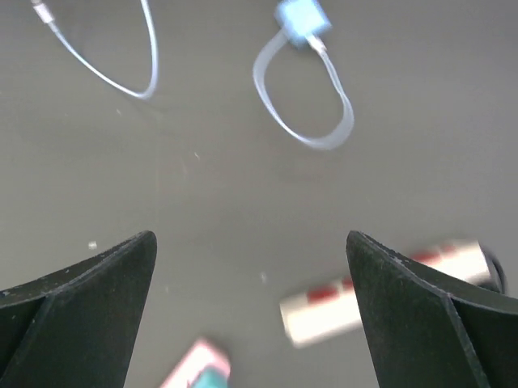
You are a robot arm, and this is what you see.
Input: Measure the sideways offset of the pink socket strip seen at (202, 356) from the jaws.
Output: left by 0.054 m
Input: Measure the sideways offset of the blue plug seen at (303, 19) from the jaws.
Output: right by 0.053 m
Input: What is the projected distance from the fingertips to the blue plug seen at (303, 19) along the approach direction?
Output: 0.291 m
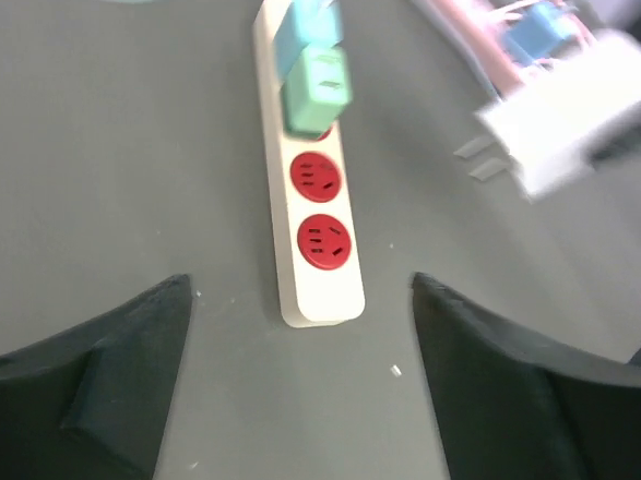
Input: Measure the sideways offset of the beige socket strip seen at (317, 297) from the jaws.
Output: right by 0.010 m
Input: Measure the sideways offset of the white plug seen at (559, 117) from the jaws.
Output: right by 0.099 m
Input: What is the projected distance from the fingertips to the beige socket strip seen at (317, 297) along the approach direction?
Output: 0.050 m
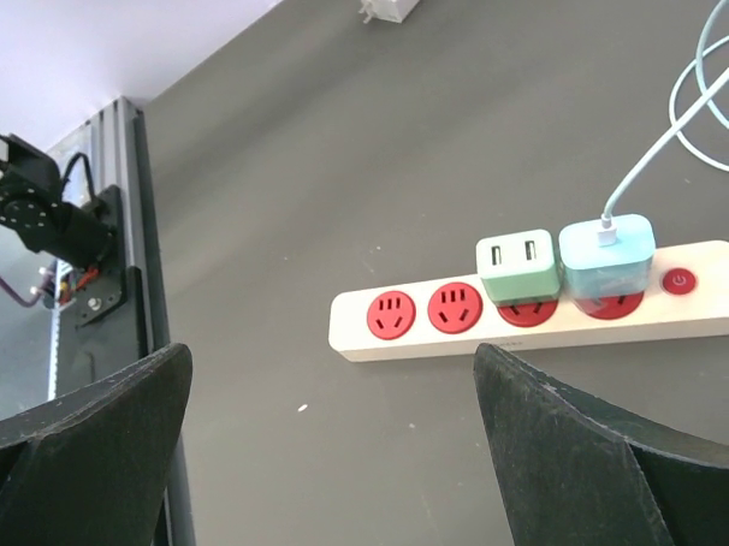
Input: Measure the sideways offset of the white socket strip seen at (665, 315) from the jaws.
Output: right by 0.180 m
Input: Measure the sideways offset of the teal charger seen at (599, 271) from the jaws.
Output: right by 0.135 m
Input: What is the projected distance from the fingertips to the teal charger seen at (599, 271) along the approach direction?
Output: 0.082 m
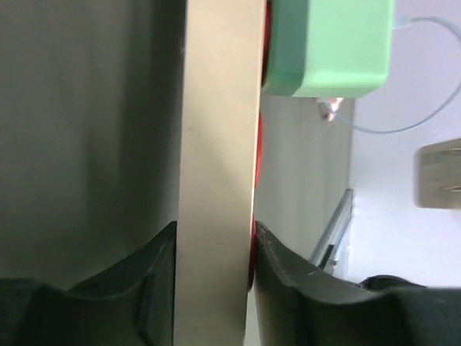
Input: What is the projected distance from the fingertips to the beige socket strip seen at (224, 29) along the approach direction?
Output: 0.032 m
